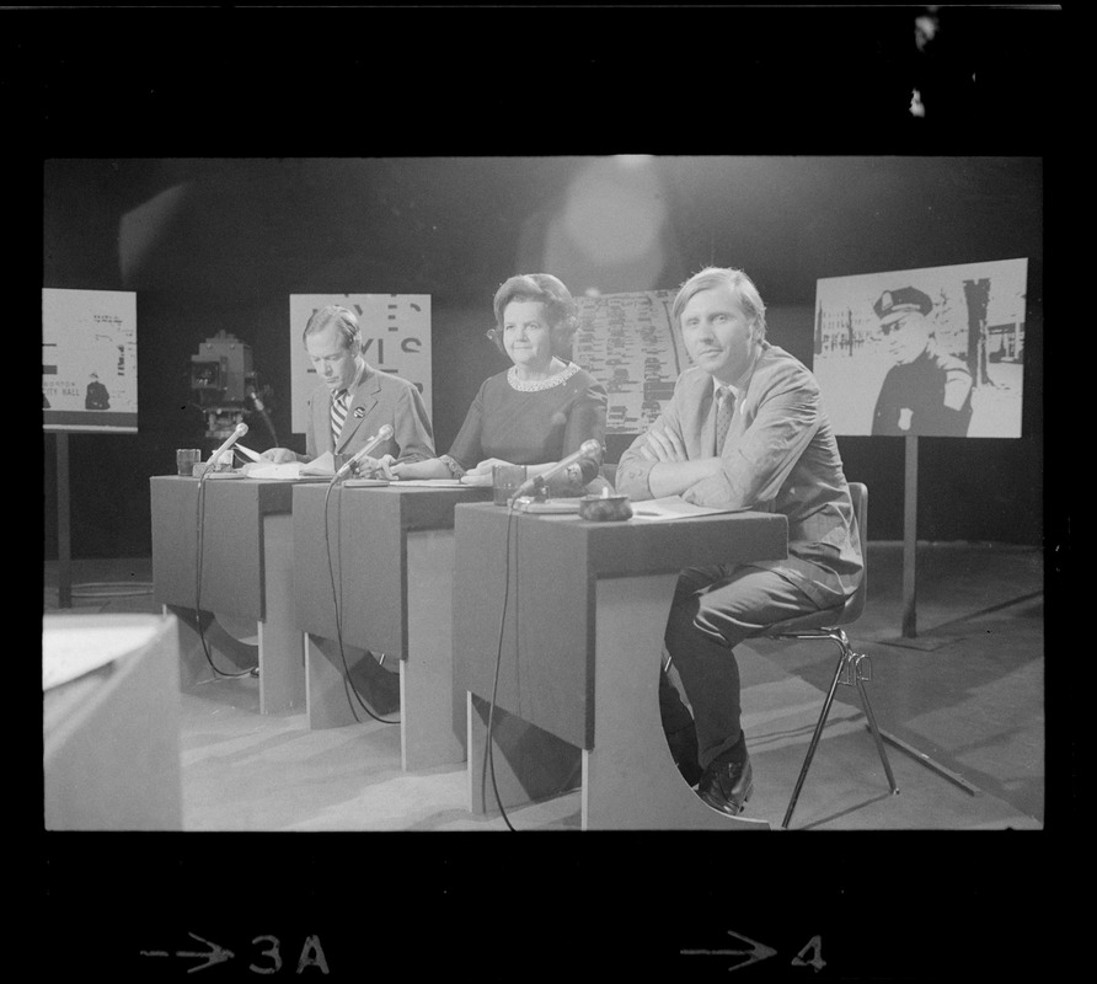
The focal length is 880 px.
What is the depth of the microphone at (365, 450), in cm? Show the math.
Edge pixels: (338, 478), (392, 426)
Real size parallel to the image plane ≈ 20.2 cm
Size in the image = √((392 - 338)² + (478 - 426)²) = 75 px
Depth = focal length × real size / size in the image = 880 × 20.2 / 75 = 237.0 cm
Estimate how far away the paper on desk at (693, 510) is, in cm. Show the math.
Edge pixels: (634, 516), (740, 508)
Real size parallel to the image plane ≈ 26.2 cm
Size in the image = √((740 - 634)² + (516 - 508)²) = 106 px
Depth = focal length × real size / size in the image = 880 × 26.2 / 106 = 217.5 cm
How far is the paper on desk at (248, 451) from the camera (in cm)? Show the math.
Edge pixels: (234, 445), (262, 461)
Real size parallel to the image plane ≈ 8.5 cm
Size in the image = √((262 - 234)² + (461 - 445)²) = 32 px
Depth = focal length × real size / size in the image = 880 × 8.5 / 32 = 233.8 cm
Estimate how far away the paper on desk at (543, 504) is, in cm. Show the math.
Edge pixels: (513, 505), (579, 506)
Real size parallel to the image plane ≈ 16.2 cm
Size in the image = √((579 - 513)² + (506 - 505)²) = 66 px
Depth = focal length × real size / size in the image = 880 × 16.2 / 66 = 216.0 cm
